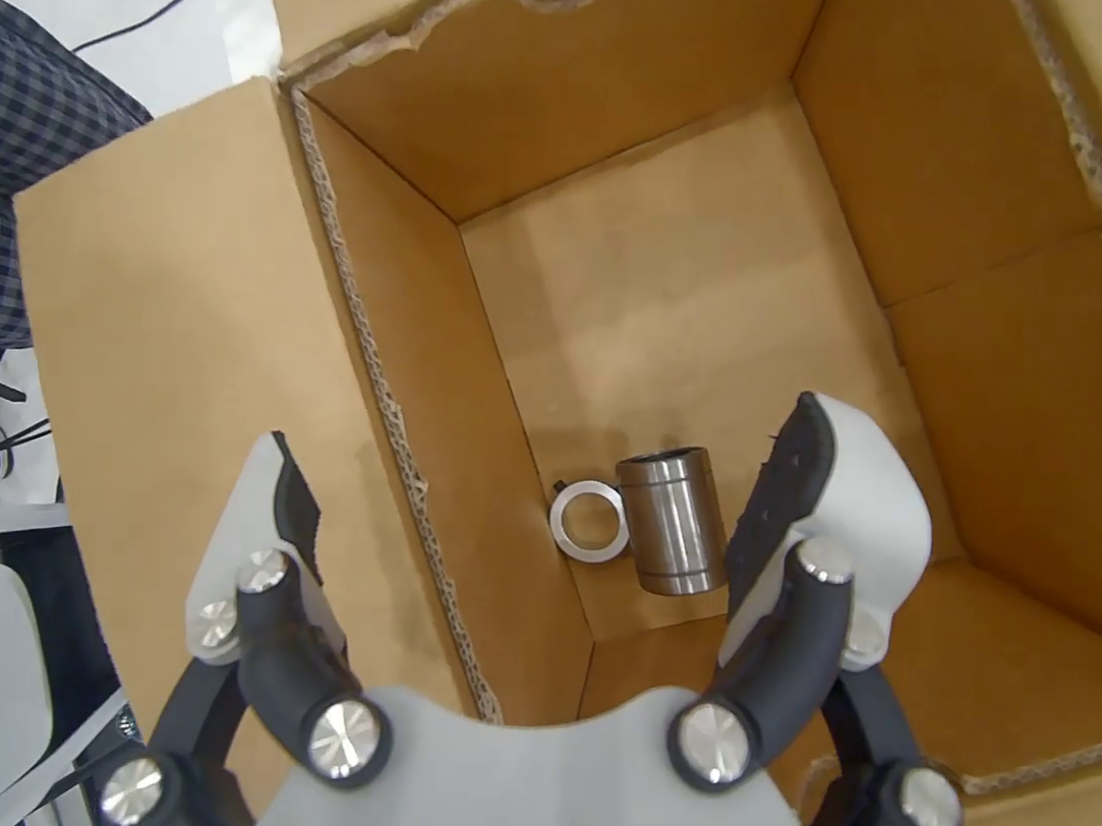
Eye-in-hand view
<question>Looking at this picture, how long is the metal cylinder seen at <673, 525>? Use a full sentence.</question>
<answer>End to end, the metal cylinder seen at <673, 525> spans about 7.3 centimetres.</answer>
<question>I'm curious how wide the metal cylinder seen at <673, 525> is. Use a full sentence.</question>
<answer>The span of the metal cylinder seen at <673, 525> from edge to edge is 4.8 centimetres.</answer>
